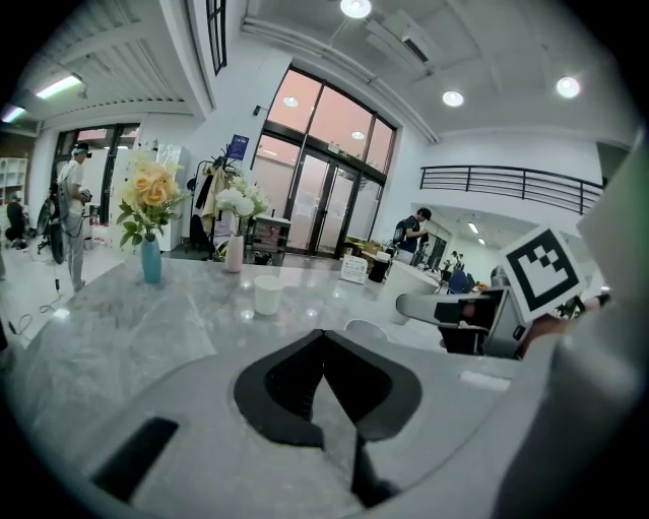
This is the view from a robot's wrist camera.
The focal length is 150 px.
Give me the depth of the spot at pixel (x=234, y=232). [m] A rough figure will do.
2.5
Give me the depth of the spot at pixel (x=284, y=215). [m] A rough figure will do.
3.3
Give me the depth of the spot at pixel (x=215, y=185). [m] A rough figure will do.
1.6
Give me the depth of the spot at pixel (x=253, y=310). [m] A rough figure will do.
0.3
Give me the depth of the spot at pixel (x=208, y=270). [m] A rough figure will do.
0.4
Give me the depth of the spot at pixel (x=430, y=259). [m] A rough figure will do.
5.8
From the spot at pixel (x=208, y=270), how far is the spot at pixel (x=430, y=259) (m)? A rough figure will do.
7.2
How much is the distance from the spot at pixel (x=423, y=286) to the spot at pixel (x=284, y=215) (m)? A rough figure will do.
3.4
